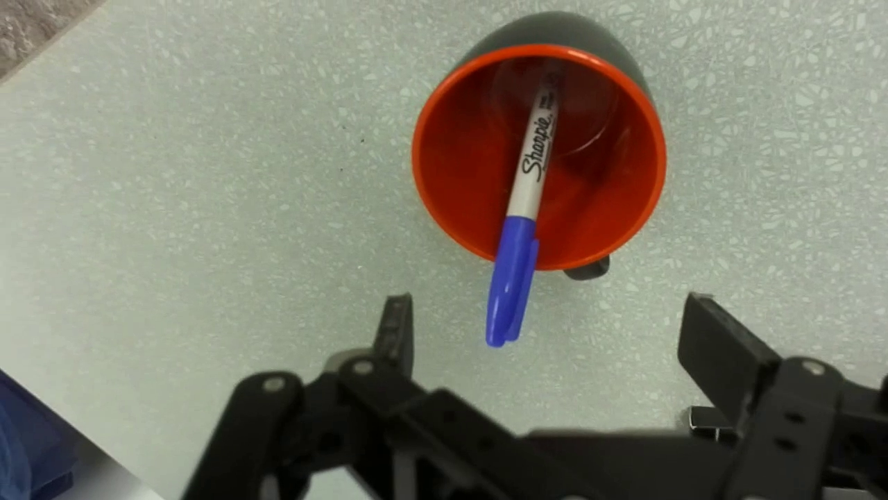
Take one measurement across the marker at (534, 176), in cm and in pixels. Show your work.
Actual size ≈ 12.3 cm
Endpoints: (496, 346), (559, 67)
Size in pixels = √((559 - 496)² + (346 - 67)²) = 286 px
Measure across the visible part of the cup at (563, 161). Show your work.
Actual size ≈ 8.6 cm
Endpoints: (450, 71), (642, 224)
Size in pixels = √((642 - 450)² + (224 - 71)²) = 246 px
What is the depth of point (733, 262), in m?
0.278
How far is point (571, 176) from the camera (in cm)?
24.3
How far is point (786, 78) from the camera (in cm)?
21.9
